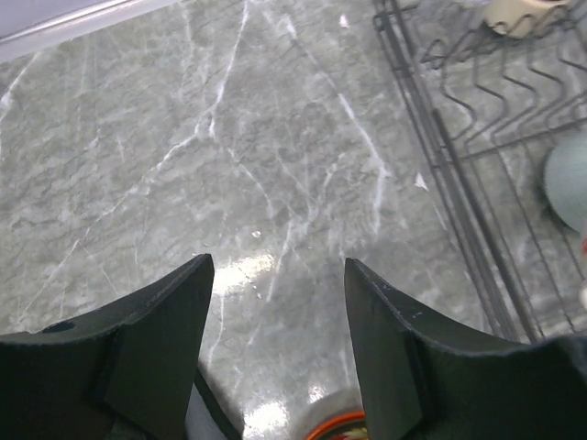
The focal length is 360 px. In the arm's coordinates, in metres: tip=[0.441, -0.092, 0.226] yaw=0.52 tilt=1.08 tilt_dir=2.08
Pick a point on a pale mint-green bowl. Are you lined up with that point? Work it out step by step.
Pale mint-green bowl: pixel (565, 167)
Spot straight below the gripper: (280, 281)
Gap right in the picture ≈ 0.263 m
Gap up in the picture ≈ 0.107 m
Picture right, in the arm's axes = (cos(yaw), sin(yaw)) = (cos(0.52), sin(0.52)) = (0.868, 0.497)
Picture up, in the arm's axes = (-sin(yaw), cos(yaw)) = (-0.497, 0.868)
Move = gap right * picture right + gap up * picture up = 0.263 * (0.868, 0.497) + 0.107 * (-0.497, 0.868) = (0.175, 0.224) m
Target = tip + move = (0.441, -0.092) + (0.175, 0.224) = (0.616, 0.132) m
Length of the move = sqrt(0.175^2 + 0.224^2) = 0.284 m
Lined up (within 0.02 m)? 0.284 >= 0.02, so no
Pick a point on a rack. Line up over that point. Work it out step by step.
Rack: pixel (492, 100)
Spot straight below the gripper: (280, 281)
Gap right in the picture ≈ 0.225 m
Gap up in the picture ≈ 0.198 m
Picture right, in the arm's axes = (cos(yaw), sin(yaw)) = (cos(0.52), sin(0.52)) = (0.868, 0.497)
Picture up, in the arm's axes = (-sin(yaw), cos(yaw)) = (-0.497, 0.868)
Move = gap right * picture right + gap up * picture up = 0.225 * (0.868, 0.497) + 0.198 * (-0.497, 0.868) = (0.097, 0.284) m
Target = tip + move = (0.441, -0.092) + (0.097, 0.284) = (0.538, 0.192) m
Length of the move = sqrt(0.097^2 + 0.284^2) = 0.300 m
Already lined up (within 0.02 m)? 0.300 >= 0.02, so no
